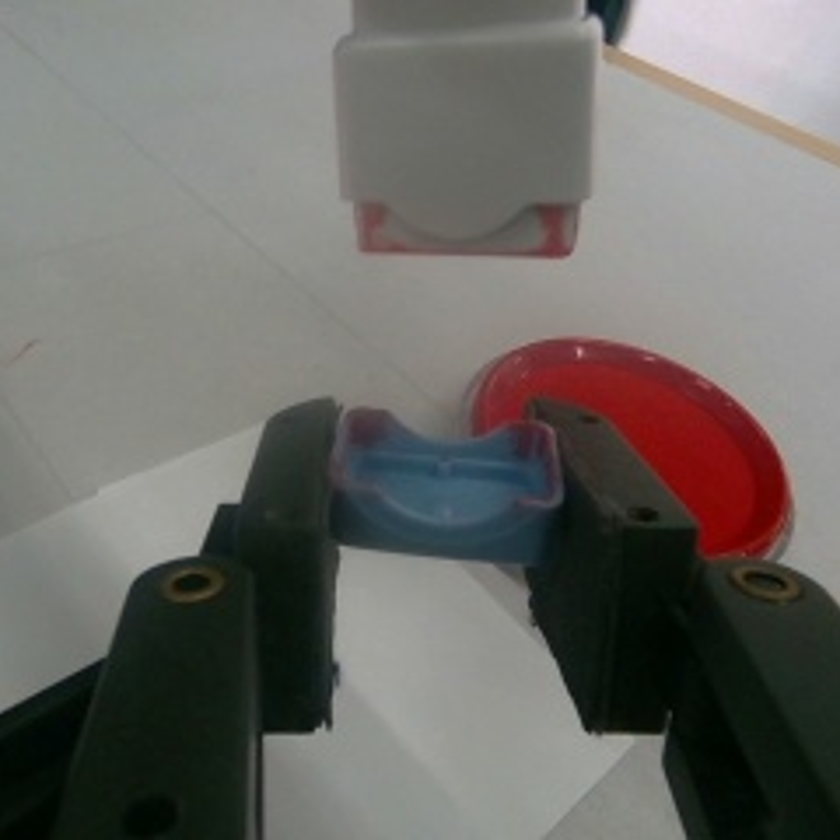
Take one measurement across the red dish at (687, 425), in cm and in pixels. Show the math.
Physical size ≈ 7.4 cm
Opposite edges: (502, 358), (789, 512)
Size in pixels = sqrt((789 - 502)^2 + (512 - 358)^2) = 326 px
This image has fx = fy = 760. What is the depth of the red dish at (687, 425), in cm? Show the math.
Depth = focal length * physical size / size in pixels = 760 * 7.4 / 326 = 17.3 cm
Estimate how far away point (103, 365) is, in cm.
19.5
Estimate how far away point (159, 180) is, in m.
0.268
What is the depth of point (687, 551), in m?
0.073
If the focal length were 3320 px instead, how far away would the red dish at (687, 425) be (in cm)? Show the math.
Depth = focal length * physical size / size in pixels = 3320 * 7.4 / 326 = 75.4 cm
